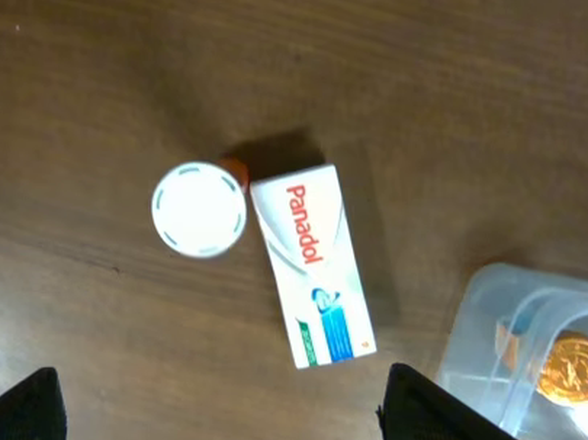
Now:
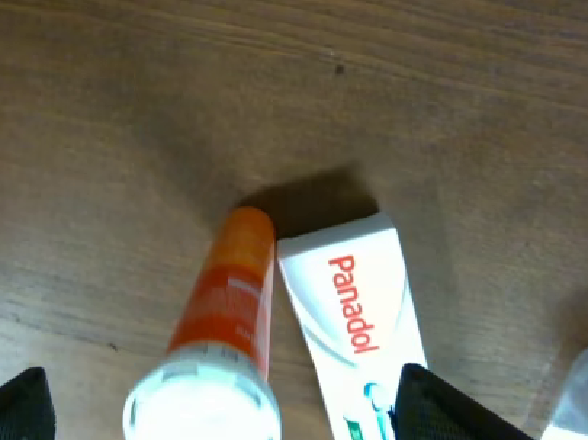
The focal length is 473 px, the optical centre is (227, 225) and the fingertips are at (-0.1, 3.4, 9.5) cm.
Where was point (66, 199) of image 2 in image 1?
[91, 148]
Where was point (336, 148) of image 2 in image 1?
[294, 115]
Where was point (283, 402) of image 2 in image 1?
[251, 321]
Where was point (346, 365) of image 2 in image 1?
[298, 273]
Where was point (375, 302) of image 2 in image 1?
[320, 222]
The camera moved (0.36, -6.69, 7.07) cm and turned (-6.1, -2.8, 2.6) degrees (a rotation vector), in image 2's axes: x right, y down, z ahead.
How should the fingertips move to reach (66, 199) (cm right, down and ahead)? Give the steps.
Same point in image 1: (91, 148)
Lens distortion: small
Without the rotation = (91, 148) rotated by (6.1, 2.8, -2.6) degrees = (108, 102)
Parallax in y = 102 - 199 = -97 px
Pixels from centre = 102 - 225 = -123 px
Depth = (focal length × move down - pixels from centre × move ahead) / parallax = (473 × (-6.69) - (-123) × 7.07) / (-97) = (-3164.37 - (-869.61)) / (-97) = -2294.76 / (-97) = 23.7 cm
Right of the camera = (x - centre x) × depth / focal length = (66 - 227) × 23.7 / 473 = -8.1 cm
Down from the camera = (y - centre y) × depth / focal length = (199 - 225) × 23.7 / 473 = -1.3 cm
Offset = (right, down, depth) - fingertips = (-8.1, -1.3, 23.7) - (-0.1, 3.4, 9.5) = (-8.0, -4.7, 14.2) cm
Between the fingers? no
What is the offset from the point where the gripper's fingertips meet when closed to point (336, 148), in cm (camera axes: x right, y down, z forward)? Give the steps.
Same point in image 1: (294, 115)
Lens distortion: small
Without the rotation = (294, 115) rotated by (6.1, 2.8, -2.6) degrees = (314, 56)
Parallax in y = 56 - 148 = -92 px
Pixels from centre = 56 - 225 = -169 px
Depth = (focal length × move down - pixels from centre × move ahead) / parallax = (473 × (-6.69) - (-169) × 7.07) / (-92) = (-3164.37 - (-1194.83)) / (-92) = -1969.54 / (-92) = 21.4 cm
Right of the camera = (x - centre x) × depth / focal length = (336 - 227) × 21.4 / 473 = 4.9 cm
Down from the camera = (y - centre y) × depth / focal length = (148 - 225) × 21.4 / 473 = -3.5 cm
Offset = (right, down, depth) - fingertips = (4.9, -3.5, 21.4) - (-0.1, 3.4, 9.5) = (5.0, -6.9, 11.9) cm
Between the fingers? no
